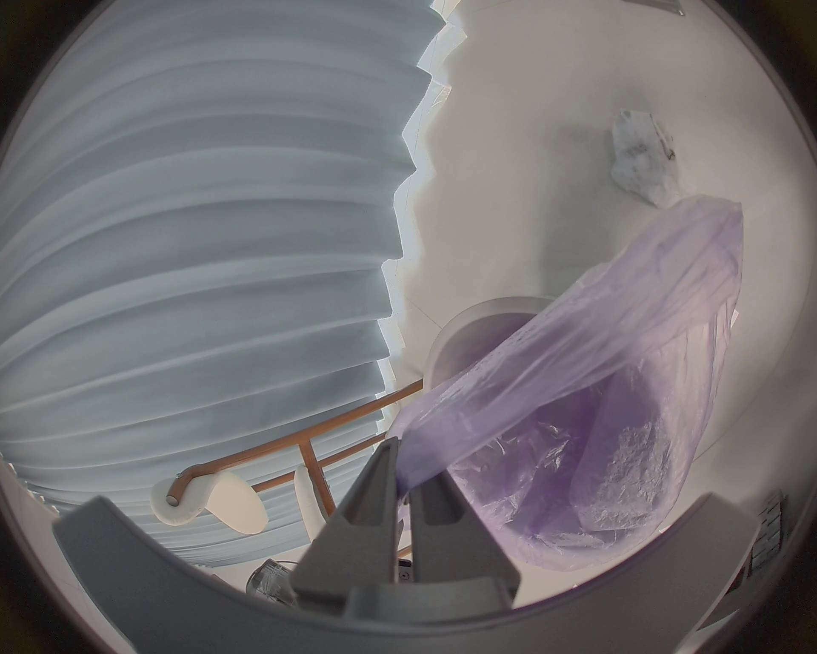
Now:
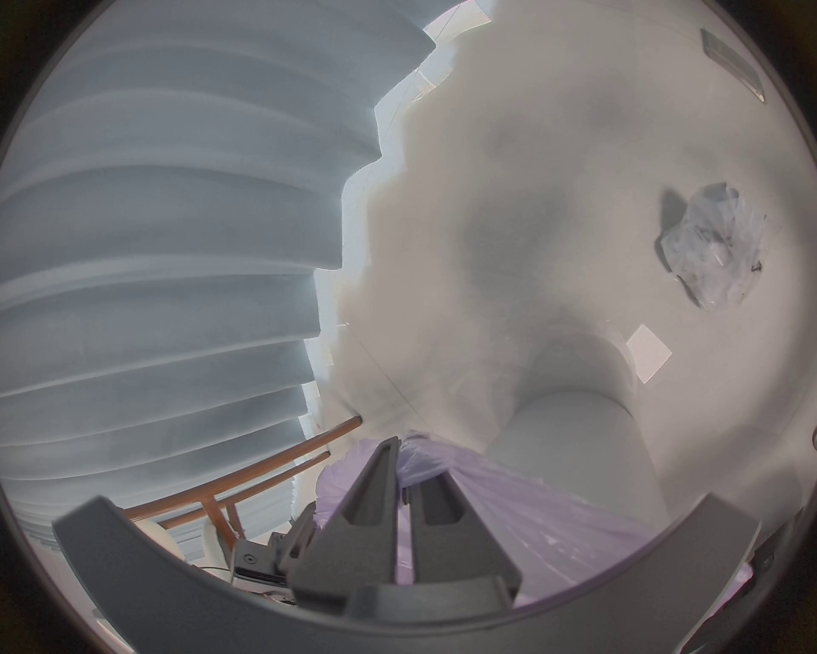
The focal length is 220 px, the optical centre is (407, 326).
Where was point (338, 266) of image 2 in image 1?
[400, 255]
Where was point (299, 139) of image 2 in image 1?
[357, 169]
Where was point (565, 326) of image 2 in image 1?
[562, 253]
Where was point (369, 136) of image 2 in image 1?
[403, 155]
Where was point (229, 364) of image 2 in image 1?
[321, 344]
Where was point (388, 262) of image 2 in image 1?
[436, 243]
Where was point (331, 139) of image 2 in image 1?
[379, 165]
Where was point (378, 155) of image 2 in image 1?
[413, 168]
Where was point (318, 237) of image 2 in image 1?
[382, 236]
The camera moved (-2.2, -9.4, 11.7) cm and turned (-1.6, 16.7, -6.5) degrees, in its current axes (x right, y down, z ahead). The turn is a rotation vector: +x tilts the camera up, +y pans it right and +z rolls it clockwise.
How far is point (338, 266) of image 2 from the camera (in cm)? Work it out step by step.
In image 1: (400, 255)
Lens distortion: small
Without the rotation = (400, 255) rotated by (1.6, -16.7, 6.5) degrees = (342, 240)
Shift in y = 240 - 266 = -26 px
Pixels from centre = 240 - 326 = -86 px
Depth = (focal length × move down - pixels from centre × move ahead) / shift = (220 × (-9.4) - (-86) × 11.7) / (-26) = (-2068 - (-1006.2)) / (-26) = -1061.8 / (-26) = 40.8 cm
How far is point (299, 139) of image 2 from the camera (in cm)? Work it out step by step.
In image 1: (357, 169)
Lens distortion: too large to triangulate
Depth by eye ≈ 24.3 cm
